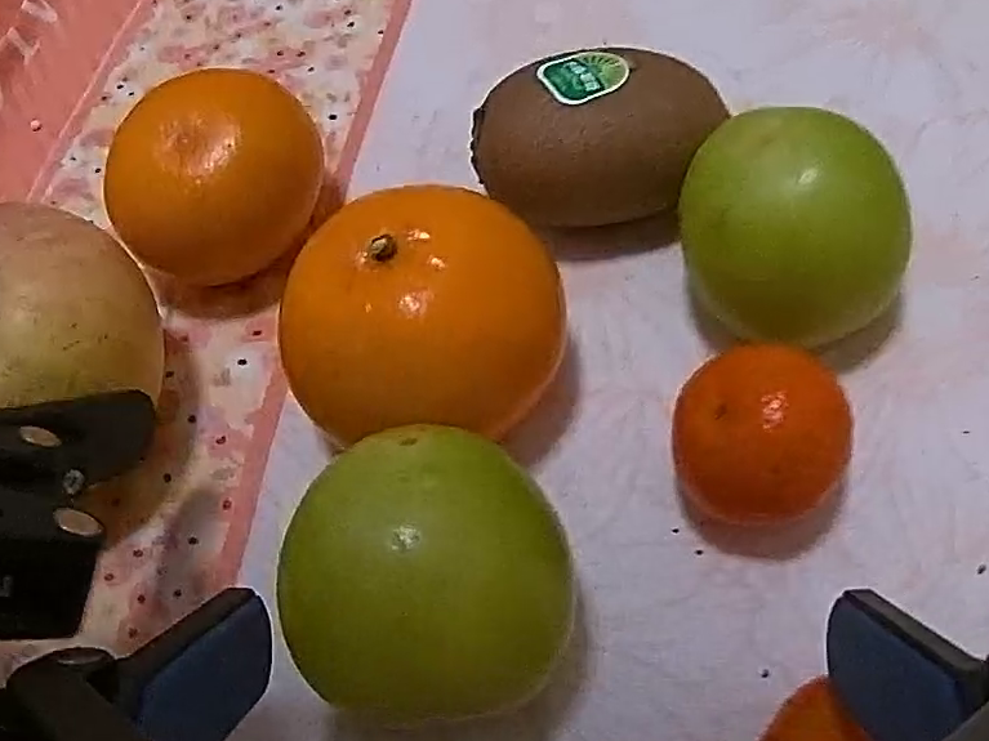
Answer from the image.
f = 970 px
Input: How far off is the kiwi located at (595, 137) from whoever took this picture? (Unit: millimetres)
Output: 217 millimetres
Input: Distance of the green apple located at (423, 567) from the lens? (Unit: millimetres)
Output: 155 millimetres
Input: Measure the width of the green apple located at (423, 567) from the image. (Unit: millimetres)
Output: 52 millimetres
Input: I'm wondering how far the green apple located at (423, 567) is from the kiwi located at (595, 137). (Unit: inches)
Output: 4.4 inches
